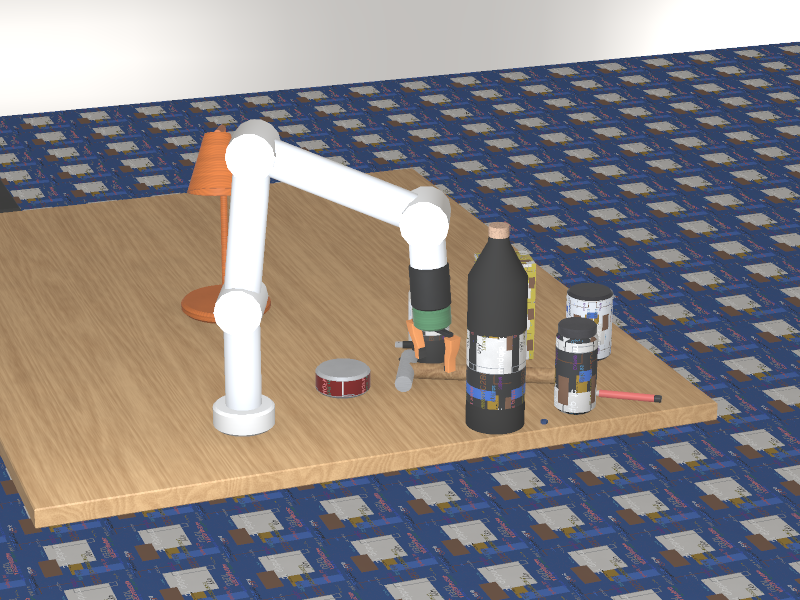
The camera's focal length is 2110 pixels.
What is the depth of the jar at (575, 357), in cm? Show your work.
True size ≈ 14.6 cm
Endpoints: (574, 414), (577, 317)
Apparent size = sqrt((577 - 574)^2 + (414 - 317)^2) = 97 px
Depth = focal length * true size / apparent size = 2110 * 14.6 / 97 = 317.6 cm
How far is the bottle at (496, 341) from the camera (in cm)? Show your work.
True size ≈ 31.9 cm
Endpoints: (495, 434), (498, 222)
Apparent size = sqrt((498 - 495)^2 + (434 - 222)^2) = 212 px
Depth = focal length * true size / apparent size = 2110 * 31.9 / 212 = 317.5 cm
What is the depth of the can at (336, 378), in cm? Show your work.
True size ≈ 8.3 cm
Endpoints: (315, 378), (369, 378)
Apparent size = 369 - 315 = 54 px
Depth = focal length * true size / apparent size = 2110 * 8.3 / 54 = 324.3 cm
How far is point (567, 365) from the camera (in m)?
3.15
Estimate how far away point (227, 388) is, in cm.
310.4
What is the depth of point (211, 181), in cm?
319.1
